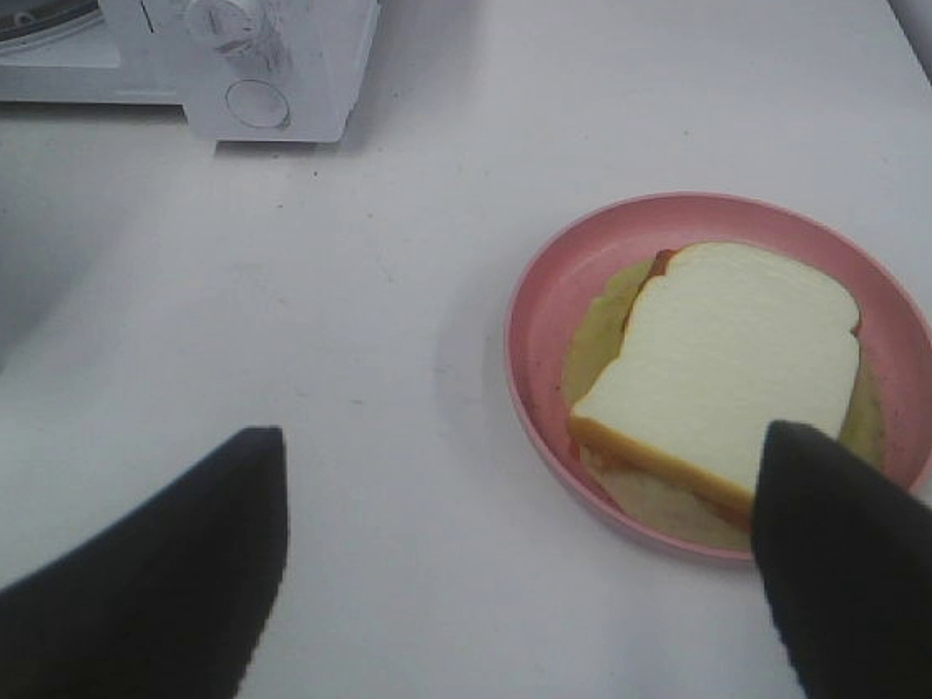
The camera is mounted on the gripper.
Please say if the sandwich at (721, 359) is on the left or right of the tool. Answer in a sentence.
To grasp the sandwich at (721, 359), the jaws have to slide right.
Along the approach vector, what's the offset from the TCP to the pink plate at (549, 307)? Answer in a sentence.
Measured along the approach axis, the fingertips are short of the pink plate at (549, 307) by 299 mm.
Which way must you shift to be aligned with the pink plate at (549, 307): left or right? Answer in a sentence.
In this image, the pink plate at (549, 307) sits on the gripper's right.
From the tips of the fingers, how far forward along the approach axis is the sandwich at (721, 359)? Answer in a sentence.
Measured along the approach axis, the fingertips are short of the sandwich at (721, 359) by 228 mm.
